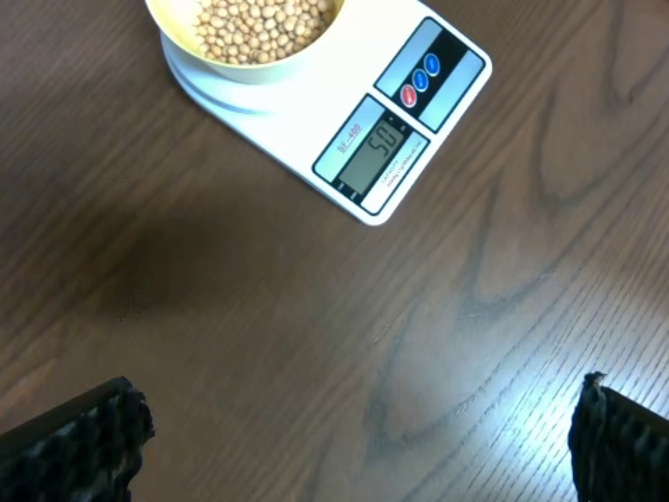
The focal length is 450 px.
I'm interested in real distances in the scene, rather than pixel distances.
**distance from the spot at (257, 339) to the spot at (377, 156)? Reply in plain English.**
roughly 15.0 cm

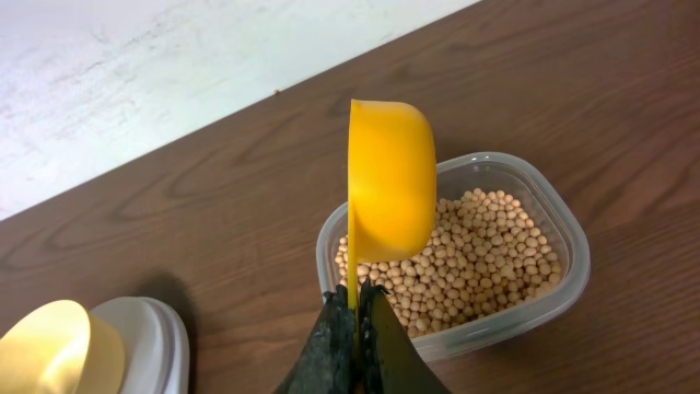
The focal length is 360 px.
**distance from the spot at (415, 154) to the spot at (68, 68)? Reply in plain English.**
roughly 50.4 cm

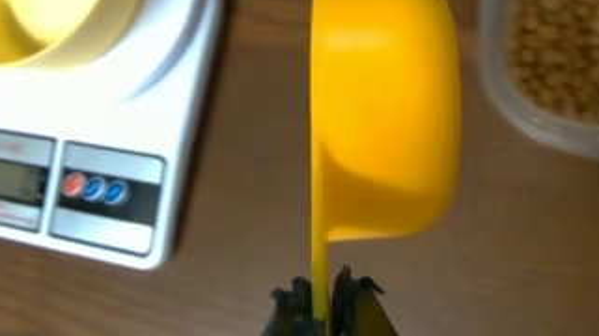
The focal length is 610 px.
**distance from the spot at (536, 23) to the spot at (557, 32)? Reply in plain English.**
roughly 1.0 cm

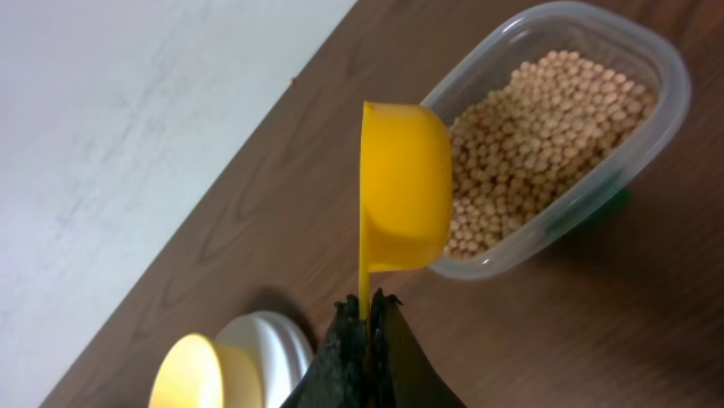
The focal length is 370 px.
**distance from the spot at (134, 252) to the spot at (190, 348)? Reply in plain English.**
roughly 35.5 cm

